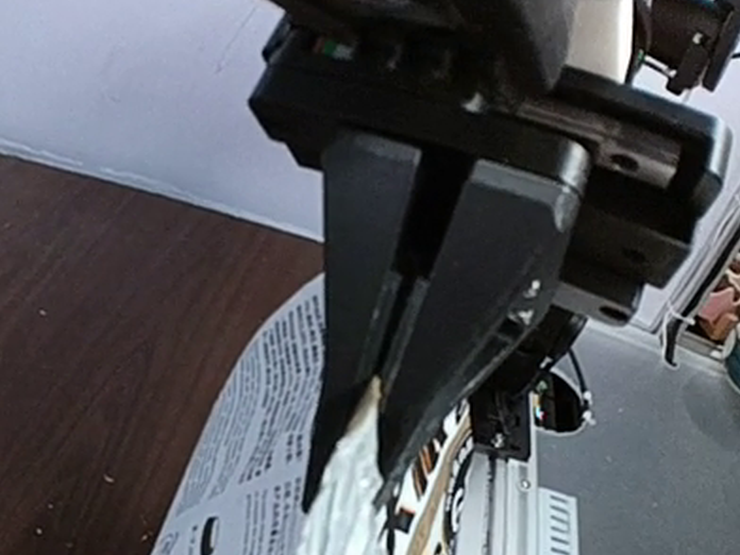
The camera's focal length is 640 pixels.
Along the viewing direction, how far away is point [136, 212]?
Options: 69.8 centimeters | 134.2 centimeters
69.8 centimeters
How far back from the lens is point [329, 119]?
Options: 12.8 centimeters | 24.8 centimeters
12.8 centimeters
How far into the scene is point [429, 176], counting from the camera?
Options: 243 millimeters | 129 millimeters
129 millimeters
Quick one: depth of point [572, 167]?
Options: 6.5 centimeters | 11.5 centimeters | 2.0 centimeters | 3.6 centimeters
11.5 centimeters
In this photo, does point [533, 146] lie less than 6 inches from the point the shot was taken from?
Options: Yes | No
Yes
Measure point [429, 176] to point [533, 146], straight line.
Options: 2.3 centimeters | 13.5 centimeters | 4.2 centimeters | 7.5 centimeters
2.3 centimeters
